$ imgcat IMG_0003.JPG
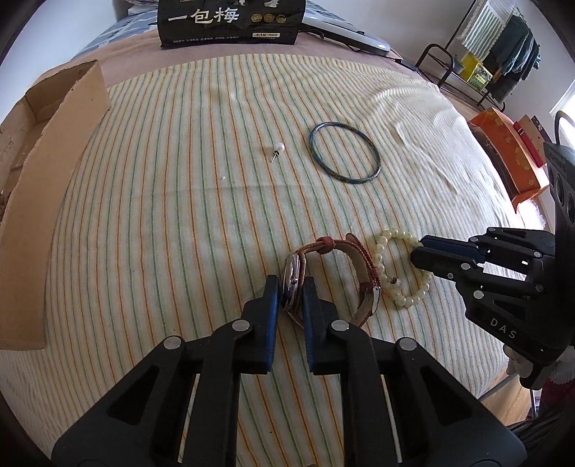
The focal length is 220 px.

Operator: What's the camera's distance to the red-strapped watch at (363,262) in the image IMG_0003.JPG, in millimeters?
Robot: 119 mm
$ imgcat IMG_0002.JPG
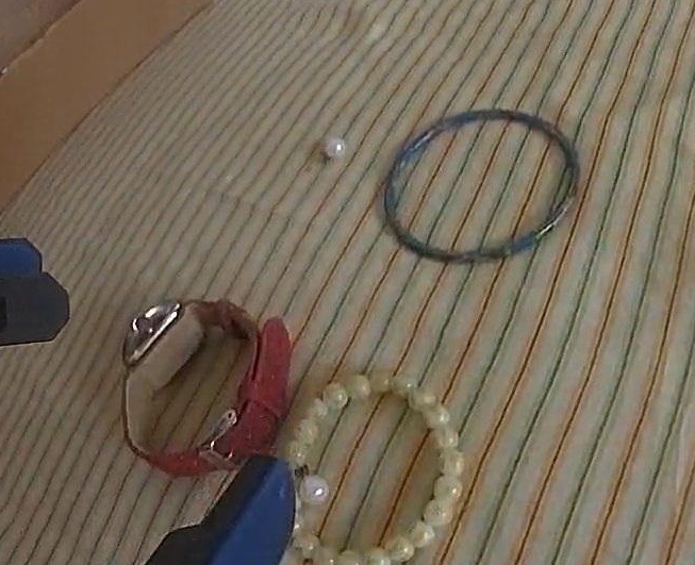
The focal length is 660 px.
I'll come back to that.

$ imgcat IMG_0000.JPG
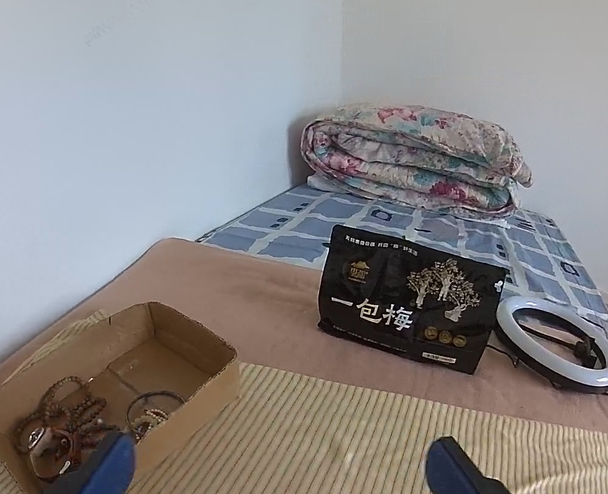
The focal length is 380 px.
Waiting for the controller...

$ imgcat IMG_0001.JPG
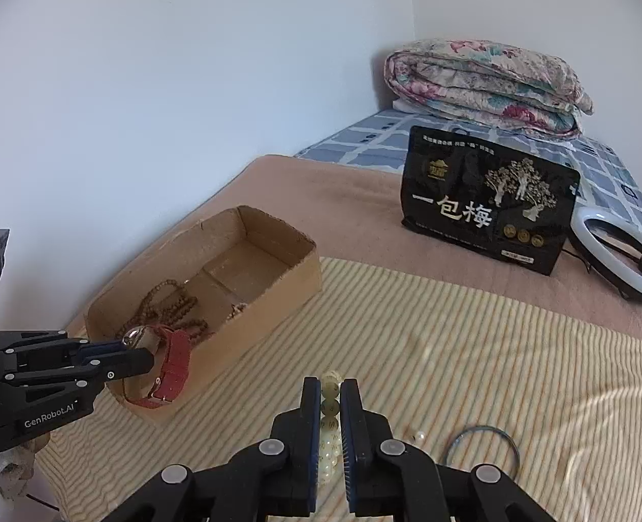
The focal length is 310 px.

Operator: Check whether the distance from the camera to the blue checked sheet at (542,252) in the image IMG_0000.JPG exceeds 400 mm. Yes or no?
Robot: yes
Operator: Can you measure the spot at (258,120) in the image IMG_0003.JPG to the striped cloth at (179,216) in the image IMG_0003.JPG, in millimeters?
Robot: 108 mm
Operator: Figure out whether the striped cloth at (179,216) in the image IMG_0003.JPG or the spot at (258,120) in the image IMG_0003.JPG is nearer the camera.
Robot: the striped cloth at (179,216) in the image IMG_0003.JPG
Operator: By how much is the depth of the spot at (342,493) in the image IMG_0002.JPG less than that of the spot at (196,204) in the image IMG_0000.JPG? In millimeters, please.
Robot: 652 mm
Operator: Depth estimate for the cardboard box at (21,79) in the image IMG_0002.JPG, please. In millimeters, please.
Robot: 310 mm
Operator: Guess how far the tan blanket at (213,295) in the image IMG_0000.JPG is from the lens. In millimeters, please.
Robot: 589 mm
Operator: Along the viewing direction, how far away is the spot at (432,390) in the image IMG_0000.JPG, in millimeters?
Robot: 418 mm
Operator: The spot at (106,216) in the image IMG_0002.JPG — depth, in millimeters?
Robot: 298 mm
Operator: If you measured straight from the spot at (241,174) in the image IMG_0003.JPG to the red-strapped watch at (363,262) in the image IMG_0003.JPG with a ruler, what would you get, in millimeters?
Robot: 100 mm
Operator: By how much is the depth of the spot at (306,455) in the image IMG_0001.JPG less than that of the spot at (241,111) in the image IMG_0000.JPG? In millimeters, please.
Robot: 863 mm
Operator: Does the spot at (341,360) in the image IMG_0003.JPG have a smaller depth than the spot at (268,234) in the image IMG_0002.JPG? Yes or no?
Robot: yes
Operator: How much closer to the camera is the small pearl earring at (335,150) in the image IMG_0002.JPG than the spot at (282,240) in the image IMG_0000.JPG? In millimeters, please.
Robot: 583 mm
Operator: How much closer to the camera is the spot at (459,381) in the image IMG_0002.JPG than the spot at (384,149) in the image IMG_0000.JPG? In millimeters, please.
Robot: 961 mm
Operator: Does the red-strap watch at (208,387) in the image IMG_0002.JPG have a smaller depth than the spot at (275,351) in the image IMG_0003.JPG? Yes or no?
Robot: no
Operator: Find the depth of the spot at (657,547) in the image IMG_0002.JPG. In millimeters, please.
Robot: 144 mm
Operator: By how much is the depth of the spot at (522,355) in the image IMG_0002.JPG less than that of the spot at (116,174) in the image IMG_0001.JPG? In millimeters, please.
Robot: 239 mm
